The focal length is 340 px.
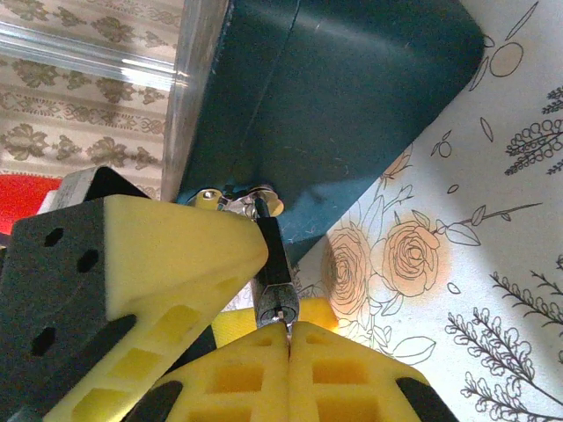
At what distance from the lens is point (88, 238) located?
0.076 metres

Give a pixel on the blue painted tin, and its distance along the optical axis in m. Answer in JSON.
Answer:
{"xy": [339, 97], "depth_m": 0.098}

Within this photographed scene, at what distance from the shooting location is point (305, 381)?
0.063 meters

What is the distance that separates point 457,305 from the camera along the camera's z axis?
100 mm

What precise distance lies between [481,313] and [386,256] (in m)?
0.042

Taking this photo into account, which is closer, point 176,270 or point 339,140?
point 176,270

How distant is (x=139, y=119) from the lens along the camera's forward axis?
698 mm

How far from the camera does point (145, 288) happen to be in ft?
0.223

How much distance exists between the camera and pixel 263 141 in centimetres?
10.7

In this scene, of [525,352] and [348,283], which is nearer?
[525,352]

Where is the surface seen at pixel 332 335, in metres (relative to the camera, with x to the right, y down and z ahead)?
(0.012, 0.029, 0.081)

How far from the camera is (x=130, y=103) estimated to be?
0.696 m

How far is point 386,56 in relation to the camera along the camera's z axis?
0.089m

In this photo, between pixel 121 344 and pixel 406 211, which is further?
pixel 406 211

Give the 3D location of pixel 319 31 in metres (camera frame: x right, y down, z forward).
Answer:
(0.008, -0.042, 0.080)

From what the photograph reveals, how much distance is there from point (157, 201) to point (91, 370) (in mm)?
39

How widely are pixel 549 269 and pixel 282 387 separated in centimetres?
6.6

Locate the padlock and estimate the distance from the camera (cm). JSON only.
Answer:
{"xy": [274, 283], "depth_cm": 9.9}
